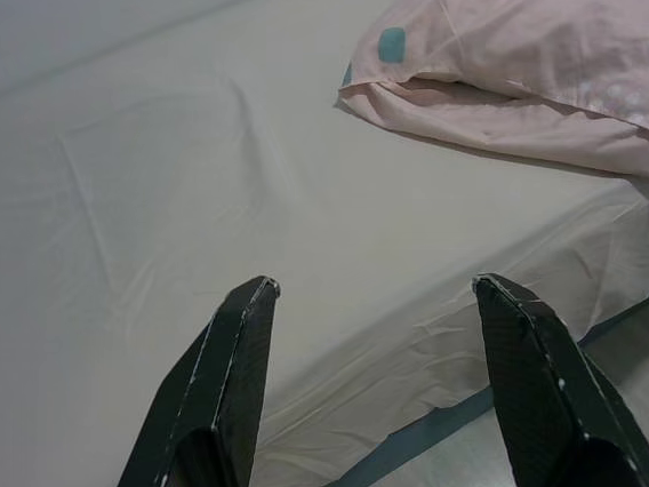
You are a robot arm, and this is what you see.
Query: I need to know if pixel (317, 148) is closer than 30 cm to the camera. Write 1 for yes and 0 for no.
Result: 0
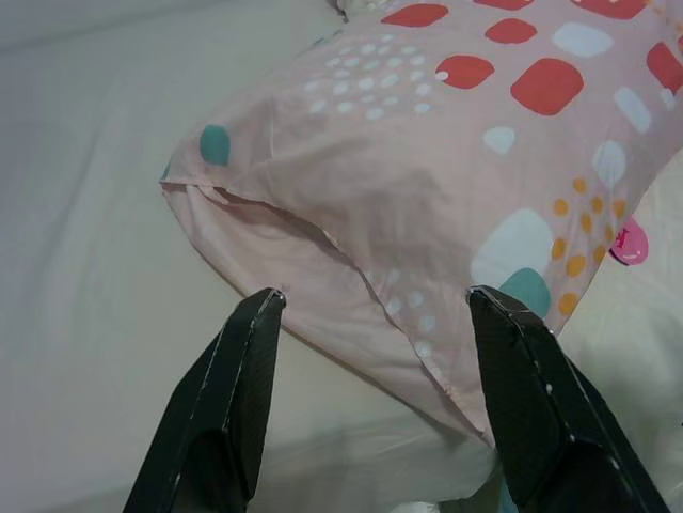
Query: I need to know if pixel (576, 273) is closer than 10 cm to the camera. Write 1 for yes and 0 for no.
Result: 0
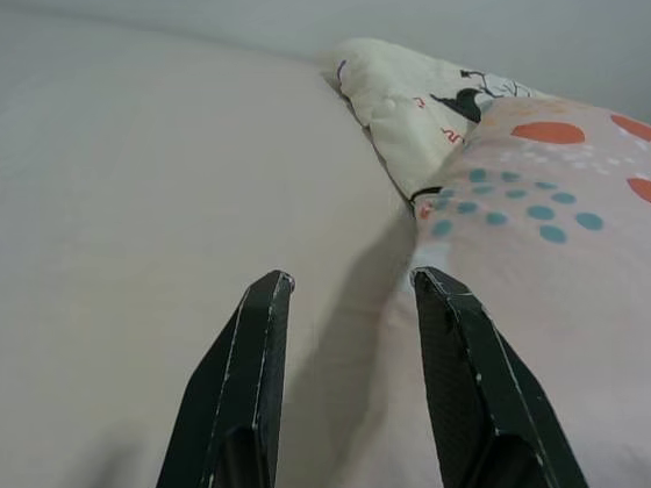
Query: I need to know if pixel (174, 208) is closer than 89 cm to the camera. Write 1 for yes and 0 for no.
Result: 1
